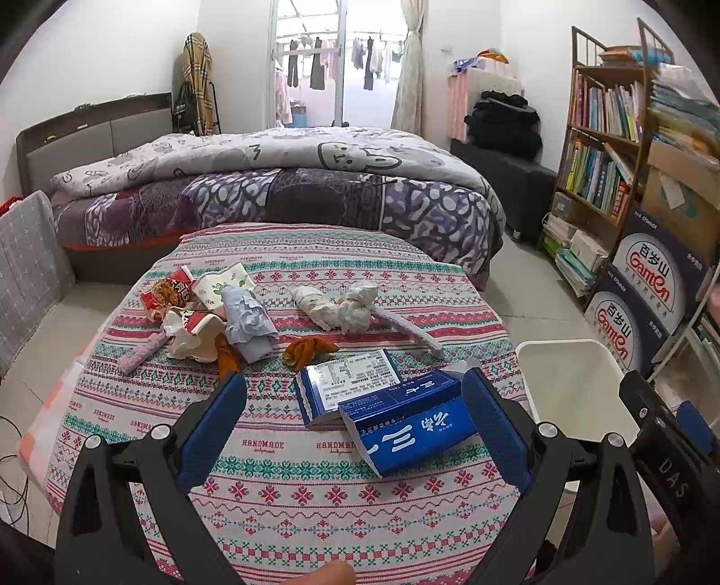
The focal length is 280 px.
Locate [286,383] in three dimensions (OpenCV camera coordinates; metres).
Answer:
(-0.072, 0.090, 0.279)

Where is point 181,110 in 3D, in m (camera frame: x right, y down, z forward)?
(-1.512, -1.642, 1.639)

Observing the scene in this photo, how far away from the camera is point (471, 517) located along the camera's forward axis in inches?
6.58

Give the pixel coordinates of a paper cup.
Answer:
[221,284]

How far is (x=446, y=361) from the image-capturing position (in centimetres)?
30.7

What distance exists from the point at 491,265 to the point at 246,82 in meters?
2.680

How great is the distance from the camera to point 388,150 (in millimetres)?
673

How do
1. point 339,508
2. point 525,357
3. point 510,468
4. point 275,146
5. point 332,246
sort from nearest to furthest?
point 510,468 → point 339,508 → point 525,357 → point 332,246 → point 275,146

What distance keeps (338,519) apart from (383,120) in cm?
283.5

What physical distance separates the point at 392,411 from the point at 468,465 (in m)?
0.099

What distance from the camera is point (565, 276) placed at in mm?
885

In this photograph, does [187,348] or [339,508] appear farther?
[187,348]

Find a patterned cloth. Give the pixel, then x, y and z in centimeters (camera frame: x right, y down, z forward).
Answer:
[279,486], at (-6.4, 16.1, 19.1)

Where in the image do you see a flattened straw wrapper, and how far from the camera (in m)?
(410, 331), 0.317 m

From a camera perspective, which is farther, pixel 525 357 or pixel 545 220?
pixel 545 220

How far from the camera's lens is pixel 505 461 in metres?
0.068

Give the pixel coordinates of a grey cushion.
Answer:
(27, 270)

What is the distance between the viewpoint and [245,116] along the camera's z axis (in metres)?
2.148

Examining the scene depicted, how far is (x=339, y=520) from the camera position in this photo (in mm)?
171

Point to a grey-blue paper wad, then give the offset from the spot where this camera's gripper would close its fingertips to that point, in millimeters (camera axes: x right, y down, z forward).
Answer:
[248,320], offset (-114, -12, 152)

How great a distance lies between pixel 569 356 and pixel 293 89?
9.832ft

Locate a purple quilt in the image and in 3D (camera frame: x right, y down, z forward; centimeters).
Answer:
[279,189], at (-17.4, -25.3, 59.4)

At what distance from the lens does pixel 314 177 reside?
23.82 inches
